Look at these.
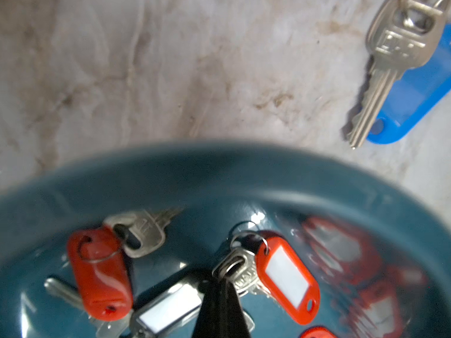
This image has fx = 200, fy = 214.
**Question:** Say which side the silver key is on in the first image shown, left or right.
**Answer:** Right

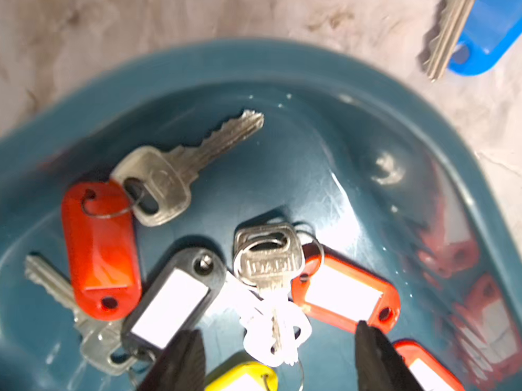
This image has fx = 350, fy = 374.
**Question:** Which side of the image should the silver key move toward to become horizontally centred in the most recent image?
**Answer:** Right

